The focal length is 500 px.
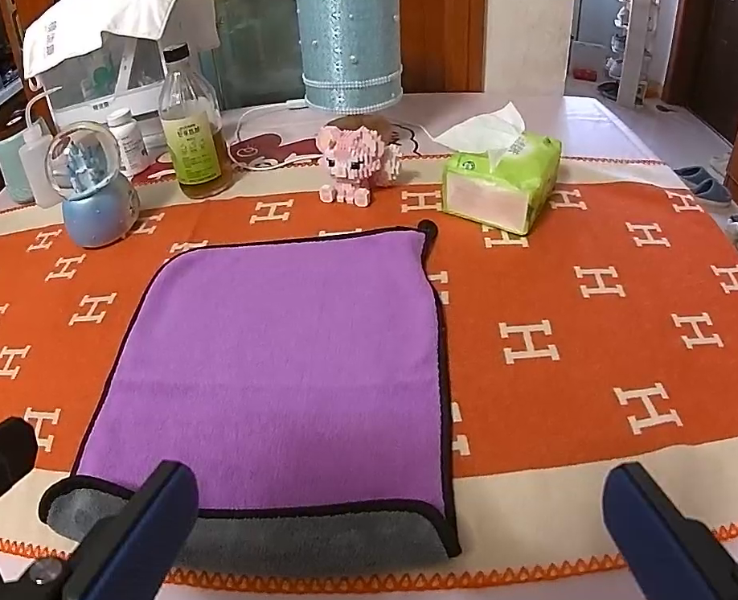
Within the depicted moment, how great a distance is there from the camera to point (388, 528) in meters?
0.276

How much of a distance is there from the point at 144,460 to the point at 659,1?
136.40 inches

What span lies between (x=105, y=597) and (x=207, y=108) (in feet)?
1.857

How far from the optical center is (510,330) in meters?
0.411

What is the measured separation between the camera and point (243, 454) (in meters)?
0.339

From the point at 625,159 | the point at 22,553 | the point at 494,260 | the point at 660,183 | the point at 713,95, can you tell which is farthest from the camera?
the point at 713,95

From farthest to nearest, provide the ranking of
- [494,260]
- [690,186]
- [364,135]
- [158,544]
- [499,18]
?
[690,186] → [499,18] → [364,135] → [494,260] → [158,544]

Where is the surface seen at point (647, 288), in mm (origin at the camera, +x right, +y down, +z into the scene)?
(277, -14, 436)

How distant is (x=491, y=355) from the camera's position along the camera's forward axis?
392mm

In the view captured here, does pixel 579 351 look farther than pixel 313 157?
No

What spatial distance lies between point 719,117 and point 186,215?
3.174 metres

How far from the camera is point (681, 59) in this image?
2486 millimetres

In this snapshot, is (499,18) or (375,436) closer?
(375,436)

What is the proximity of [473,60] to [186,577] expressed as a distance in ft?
2.823

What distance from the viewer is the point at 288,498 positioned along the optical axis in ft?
1.021

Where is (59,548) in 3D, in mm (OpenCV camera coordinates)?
(-239, 183, 283)

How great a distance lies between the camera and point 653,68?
8.605 feet

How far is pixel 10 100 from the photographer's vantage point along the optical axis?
148.8cm

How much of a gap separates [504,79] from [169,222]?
63.2cm

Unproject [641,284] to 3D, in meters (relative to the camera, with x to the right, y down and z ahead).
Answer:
(0.273, -0.018, 0.440)

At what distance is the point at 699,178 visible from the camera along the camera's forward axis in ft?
6.247

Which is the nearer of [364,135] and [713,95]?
[364,135]

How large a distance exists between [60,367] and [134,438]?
14.3 cm
